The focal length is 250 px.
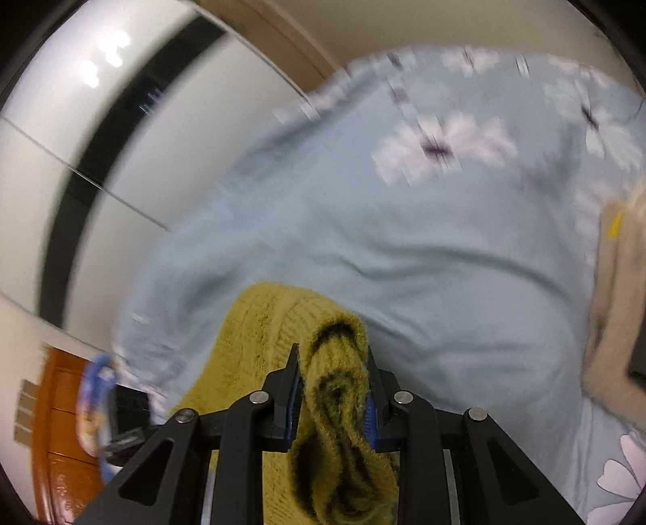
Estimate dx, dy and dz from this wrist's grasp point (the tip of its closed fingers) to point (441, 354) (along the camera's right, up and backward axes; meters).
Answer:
(0.086, -0.018, -0.040)

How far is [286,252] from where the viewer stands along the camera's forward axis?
39.3cm

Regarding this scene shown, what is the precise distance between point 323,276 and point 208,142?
3.796 feet

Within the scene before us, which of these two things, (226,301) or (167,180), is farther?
(167,180)

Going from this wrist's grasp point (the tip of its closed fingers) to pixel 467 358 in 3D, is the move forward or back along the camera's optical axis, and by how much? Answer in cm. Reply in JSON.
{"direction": "forward", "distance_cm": 2.5}

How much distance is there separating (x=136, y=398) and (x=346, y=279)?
0.349 metres

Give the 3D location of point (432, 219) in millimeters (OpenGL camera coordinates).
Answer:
(89, 53, -192)

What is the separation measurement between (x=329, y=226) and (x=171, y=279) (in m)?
0.416

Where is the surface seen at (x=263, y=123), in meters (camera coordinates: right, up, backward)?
(-0.328, 0.824, -1.076)

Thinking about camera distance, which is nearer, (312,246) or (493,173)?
(493,173)

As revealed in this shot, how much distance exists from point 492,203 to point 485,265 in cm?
5.5

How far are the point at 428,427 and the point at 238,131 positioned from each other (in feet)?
4.455

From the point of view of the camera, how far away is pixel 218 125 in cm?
97.5

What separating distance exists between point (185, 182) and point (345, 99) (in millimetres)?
917

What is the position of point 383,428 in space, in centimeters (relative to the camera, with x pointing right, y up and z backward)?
(1.8, -4.5, -6.7)

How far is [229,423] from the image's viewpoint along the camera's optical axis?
0.204ft

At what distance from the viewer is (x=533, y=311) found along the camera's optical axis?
0.430 ft

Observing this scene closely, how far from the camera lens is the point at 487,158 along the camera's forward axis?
24.0 centimetres

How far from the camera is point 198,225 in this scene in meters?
0.541

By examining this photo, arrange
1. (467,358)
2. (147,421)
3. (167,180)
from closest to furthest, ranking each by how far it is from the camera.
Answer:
(467,358)
(147,421)
(167,180)

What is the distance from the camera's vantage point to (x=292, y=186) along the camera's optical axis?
1.731 feet

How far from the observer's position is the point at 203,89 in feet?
2.718

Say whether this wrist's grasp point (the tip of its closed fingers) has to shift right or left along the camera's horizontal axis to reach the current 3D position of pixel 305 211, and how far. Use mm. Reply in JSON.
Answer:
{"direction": "left", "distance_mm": 42}

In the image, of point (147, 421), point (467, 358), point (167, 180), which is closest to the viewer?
point (467, 358)

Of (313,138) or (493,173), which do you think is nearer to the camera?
(493,173)

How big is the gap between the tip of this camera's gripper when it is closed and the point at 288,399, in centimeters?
5.3

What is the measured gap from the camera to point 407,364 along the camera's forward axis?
0.186 meters
